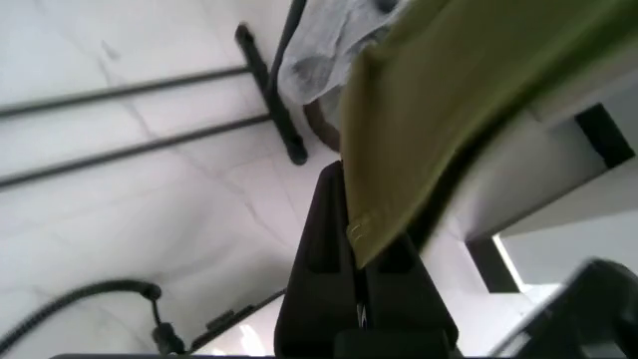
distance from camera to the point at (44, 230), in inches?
23.1 in
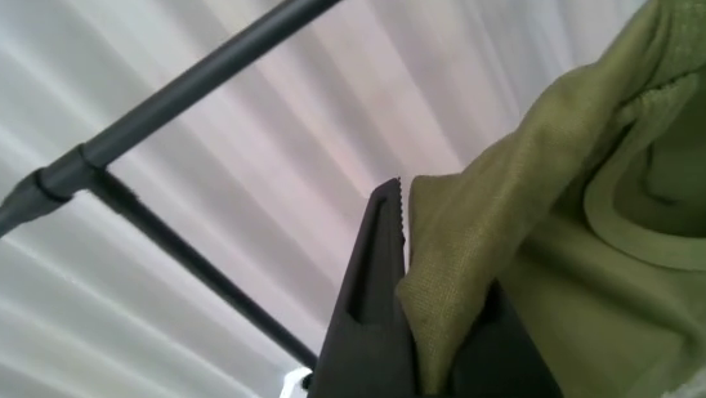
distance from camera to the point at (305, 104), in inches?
40.4 in
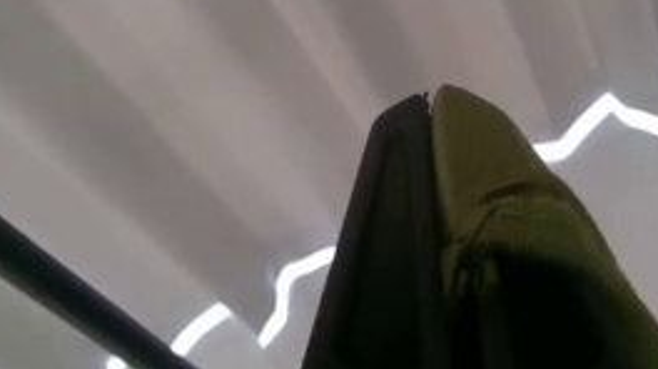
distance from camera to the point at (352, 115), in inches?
50.3 in
